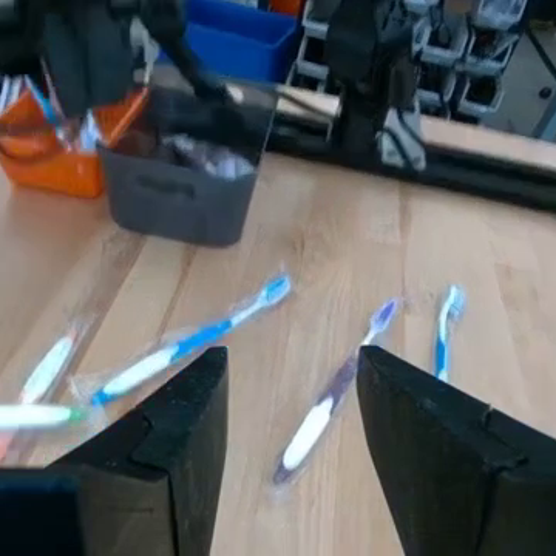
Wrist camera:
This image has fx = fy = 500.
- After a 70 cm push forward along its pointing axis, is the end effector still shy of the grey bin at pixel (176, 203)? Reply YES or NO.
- NO.
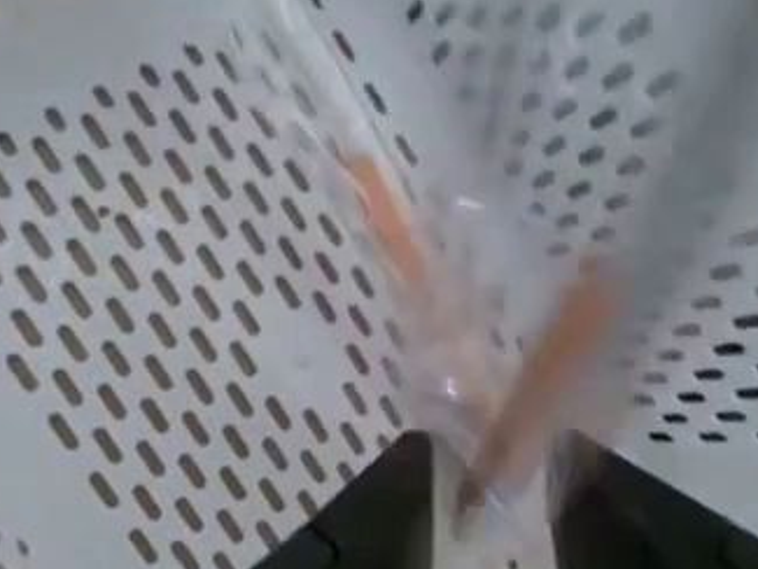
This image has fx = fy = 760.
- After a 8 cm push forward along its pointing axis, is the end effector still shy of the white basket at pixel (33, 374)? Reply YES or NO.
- NO.
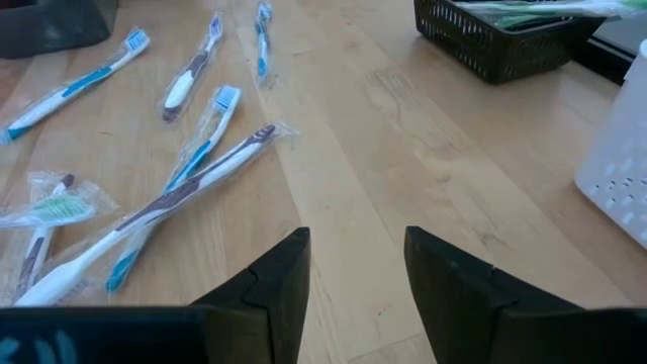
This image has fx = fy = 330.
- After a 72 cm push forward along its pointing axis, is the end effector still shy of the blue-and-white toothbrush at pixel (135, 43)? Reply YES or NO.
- NO.
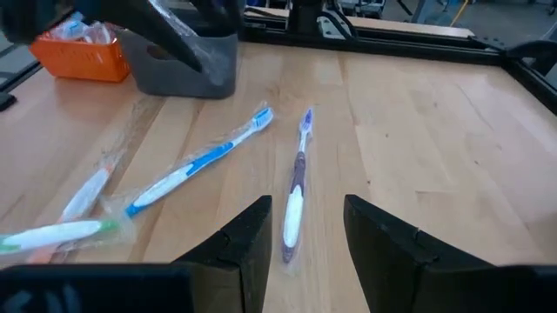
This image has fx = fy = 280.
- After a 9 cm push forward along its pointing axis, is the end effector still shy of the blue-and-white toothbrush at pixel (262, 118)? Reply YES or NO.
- YES.
